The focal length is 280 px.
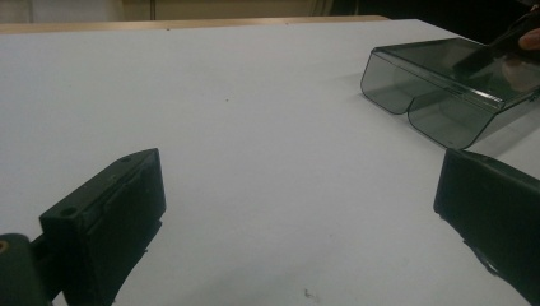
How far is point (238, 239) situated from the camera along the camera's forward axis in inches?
5.71

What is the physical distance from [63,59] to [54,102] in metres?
0.084

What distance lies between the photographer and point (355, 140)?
0.233m

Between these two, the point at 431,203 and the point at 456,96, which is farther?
the point at 456,96

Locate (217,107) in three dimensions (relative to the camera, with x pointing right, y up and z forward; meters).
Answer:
(-0.046, 0.039, 0.239)

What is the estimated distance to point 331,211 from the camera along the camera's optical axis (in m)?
0.170

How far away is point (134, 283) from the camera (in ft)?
0.394

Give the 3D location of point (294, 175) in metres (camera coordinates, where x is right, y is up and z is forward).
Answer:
(0.017, -0.015, 0.189)

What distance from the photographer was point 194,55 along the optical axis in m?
0.321

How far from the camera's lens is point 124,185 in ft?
0.222

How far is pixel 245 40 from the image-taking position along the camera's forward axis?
1.264 feet

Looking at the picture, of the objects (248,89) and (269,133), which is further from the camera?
(248,89)

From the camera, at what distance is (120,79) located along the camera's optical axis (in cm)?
25.3

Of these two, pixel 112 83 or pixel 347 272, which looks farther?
pixel 112 83

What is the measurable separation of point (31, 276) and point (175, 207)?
110 millimetres

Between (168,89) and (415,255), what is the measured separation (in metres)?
0.230

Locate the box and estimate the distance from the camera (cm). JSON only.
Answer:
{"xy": [445, 89], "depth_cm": 23.4}

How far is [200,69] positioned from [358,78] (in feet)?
0.617
